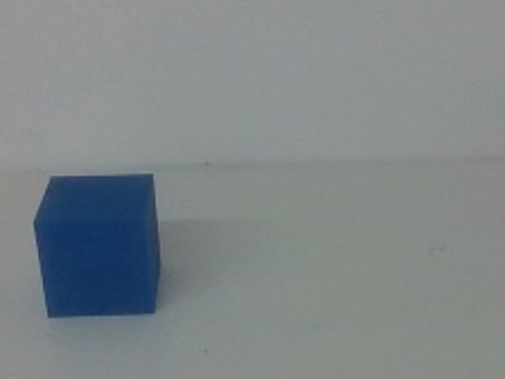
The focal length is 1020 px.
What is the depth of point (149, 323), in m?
0.490
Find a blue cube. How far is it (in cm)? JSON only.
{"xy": [102, 244], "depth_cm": 47.2}
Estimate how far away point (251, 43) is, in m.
0.618
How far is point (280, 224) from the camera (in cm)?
58.0
